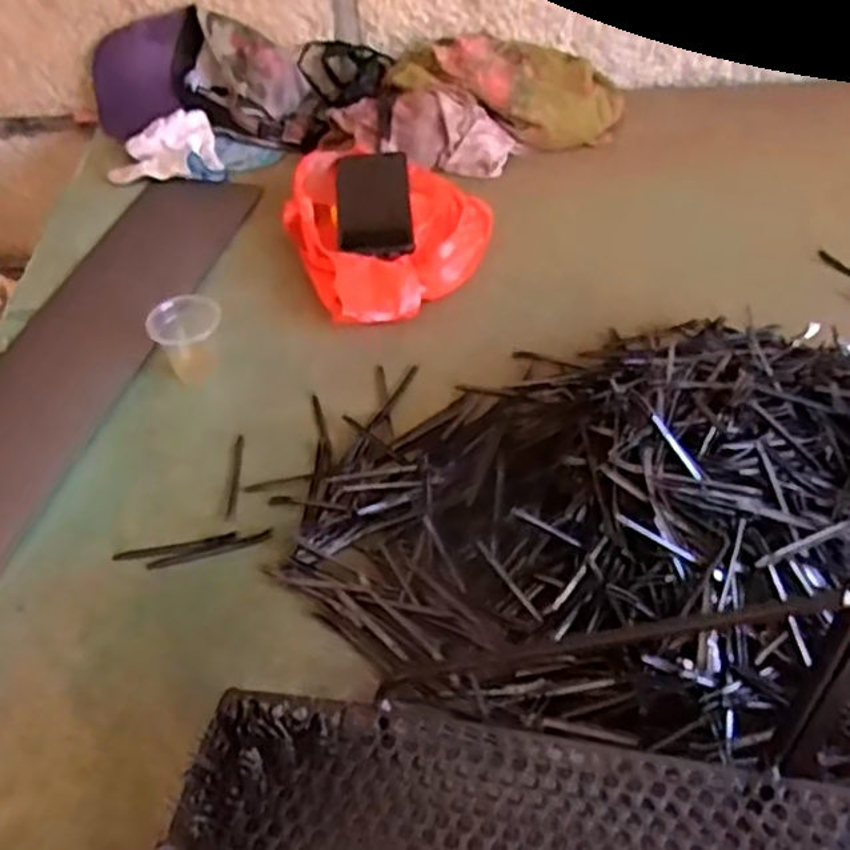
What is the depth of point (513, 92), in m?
0.956
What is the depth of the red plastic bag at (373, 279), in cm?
86.5
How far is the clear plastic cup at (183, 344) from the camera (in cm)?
75.2
